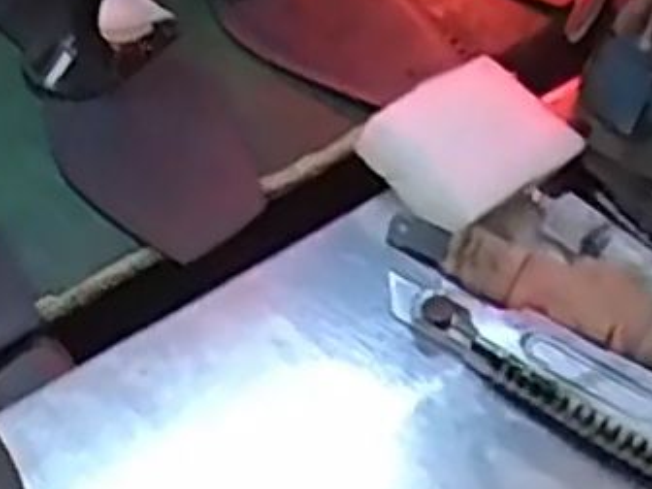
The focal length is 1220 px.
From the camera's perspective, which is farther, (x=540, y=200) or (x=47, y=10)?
(x=47, y=10)

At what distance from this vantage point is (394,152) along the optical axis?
1.649 ft

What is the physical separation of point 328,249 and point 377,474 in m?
0.097

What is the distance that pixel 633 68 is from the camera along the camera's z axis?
1.739ft

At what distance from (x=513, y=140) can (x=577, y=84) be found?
0.062 metres

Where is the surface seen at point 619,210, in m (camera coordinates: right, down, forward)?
(0.118, -0.014, 0.504)

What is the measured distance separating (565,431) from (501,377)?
2.9 cm

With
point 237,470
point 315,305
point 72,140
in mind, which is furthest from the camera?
point 72,140

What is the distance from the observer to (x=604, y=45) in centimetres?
52.9

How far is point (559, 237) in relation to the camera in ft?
1.627

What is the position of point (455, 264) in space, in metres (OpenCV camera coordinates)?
(0.051, 0.008, 0.489)

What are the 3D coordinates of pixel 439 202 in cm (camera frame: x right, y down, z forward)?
(4.6, -1.7, 50.0)

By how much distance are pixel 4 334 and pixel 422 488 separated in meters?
0.169

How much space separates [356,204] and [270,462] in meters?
0.120

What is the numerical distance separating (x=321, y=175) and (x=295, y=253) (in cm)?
5.1

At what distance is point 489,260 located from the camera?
1.580 feet

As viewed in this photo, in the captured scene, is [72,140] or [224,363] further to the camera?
[72,140]

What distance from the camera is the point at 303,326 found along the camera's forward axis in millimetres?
475

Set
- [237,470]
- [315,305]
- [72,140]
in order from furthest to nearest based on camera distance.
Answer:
[72,140], [315,305], [237,470]

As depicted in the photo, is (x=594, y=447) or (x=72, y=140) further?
(x=72, y=140)

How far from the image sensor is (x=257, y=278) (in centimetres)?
48.1

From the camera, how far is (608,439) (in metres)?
0.444

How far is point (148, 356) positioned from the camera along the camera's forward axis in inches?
18.03
